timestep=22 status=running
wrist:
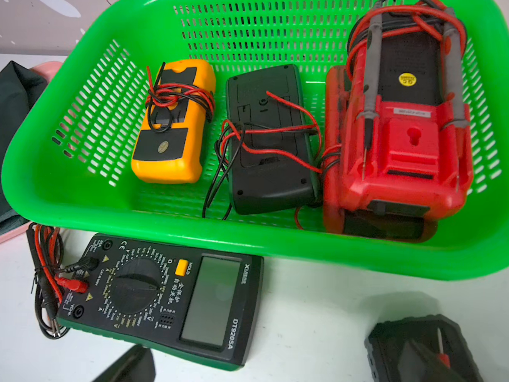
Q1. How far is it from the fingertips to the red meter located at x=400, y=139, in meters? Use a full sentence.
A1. The distance from the fingertips to the red meter located at x=400, y=139 is 0.144 m.

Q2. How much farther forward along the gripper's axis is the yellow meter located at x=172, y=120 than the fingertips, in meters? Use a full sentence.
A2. The approach-axis offset between the TCP and the yellow meter located at x=172, y=120 is 0.216 m.

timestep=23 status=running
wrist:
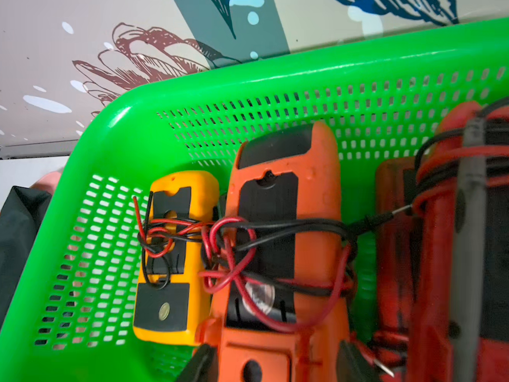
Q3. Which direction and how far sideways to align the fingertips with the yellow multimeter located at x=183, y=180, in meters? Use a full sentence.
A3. The left/right displacement of the yellow multimeter located at x=183, y=180 relative to the tool tip is 0.084 m left.

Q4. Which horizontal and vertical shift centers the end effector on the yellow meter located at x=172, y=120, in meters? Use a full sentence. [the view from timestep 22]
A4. For the TCP to aim directly at the yellow meter located at x=172, y=120, the required in-plane correction is 0.108 m left and 0.045 m up.

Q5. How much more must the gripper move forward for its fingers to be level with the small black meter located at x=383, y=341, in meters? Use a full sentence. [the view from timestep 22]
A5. The approach depth from the fingertips to the small black meter located at x=383, y=341 is about 0.063 m.

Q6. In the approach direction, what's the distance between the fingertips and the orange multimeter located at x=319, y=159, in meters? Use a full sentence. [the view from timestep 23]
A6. Measured along the approach axis, the fingertips are short of the orange multimeter located at x=319, y=159 by 0.088 m.

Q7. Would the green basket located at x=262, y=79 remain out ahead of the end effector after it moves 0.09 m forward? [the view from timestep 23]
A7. yes

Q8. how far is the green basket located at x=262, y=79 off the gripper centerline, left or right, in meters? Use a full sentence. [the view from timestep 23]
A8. Centering the tool tip on the green basket located at x=262, y=79 calls for a sideways translation of 0.009 m left.

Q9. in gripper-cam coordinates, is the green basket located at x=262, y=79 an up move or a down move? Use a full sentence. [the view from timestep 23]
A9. To face the green basket located at x=262, y=79 head-on, the arm should shift in its camera frame up.

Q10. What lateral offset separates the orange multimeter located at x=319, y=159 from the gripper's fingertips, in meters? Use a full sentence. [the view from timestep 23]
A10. The side-to-side move that centers the gripper on the orange multimeter located at x=319, y=159 is 0.025 m right.

